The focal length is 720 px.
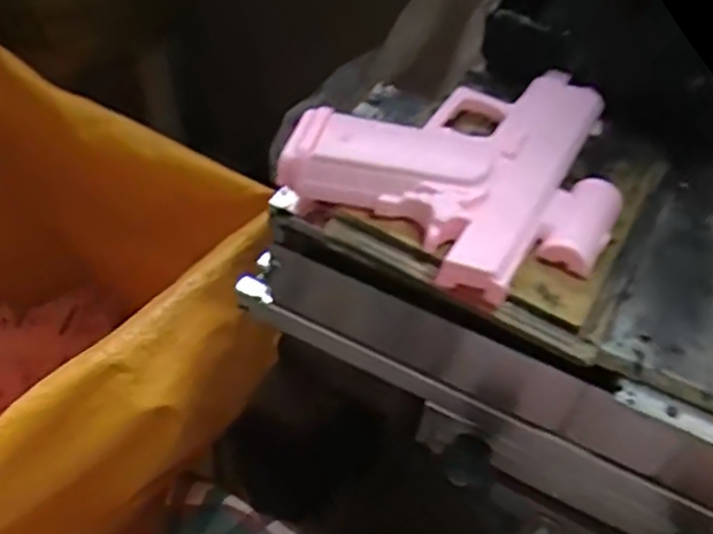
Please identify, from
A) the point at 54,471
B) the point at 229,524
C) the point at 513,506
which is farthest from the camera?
the point at 229,524

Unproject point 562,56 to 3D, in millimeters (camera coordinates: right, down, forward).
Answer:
(101, -102, 348)

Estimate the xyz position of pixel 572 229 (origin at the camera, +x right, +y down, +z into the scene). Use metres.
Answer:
(0.084, -0.015, 0.278)

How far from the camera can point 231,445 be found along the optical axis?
100.4 centimetres

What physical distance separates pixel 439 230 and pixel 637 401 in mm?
97

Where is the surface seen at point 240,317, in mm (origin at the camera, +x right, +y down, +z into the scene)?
(-78, 34, 483)

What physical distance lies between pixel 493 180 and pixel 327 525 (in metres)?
0.750

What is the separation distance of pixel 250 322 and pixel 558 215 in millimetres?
271

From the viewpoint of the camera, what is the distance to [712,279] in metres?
0.300

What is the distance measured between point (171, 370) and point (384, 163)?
231 mm

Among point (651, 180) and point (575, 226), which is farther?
point (651, 180)

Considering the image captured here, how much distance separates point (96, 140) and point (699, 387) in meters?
0.520

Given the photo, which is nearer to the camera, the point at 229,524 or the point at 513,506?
the point at 513,506

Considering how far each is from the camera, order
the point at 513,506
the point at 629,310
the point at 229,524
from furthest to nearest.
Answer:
the point at 229,524
the point at 513,506
the point at 629,310

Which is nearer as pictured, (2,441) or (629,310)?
(629,310)

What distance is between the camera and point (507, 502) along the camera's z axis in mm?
358

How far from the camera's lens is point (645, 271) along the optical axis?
296mm

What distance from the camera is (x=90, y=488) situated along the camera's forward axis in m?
0.436

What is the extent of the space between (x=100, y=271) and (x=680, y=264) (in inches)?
30.74

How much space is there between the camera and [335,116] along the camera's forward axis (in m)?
0.297

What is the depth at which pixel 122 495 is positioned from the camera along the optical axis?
45.6 centimetres

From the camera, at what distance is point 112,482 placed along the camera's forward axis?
17.53 inches

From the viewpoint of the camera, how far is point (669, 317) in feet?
0.929
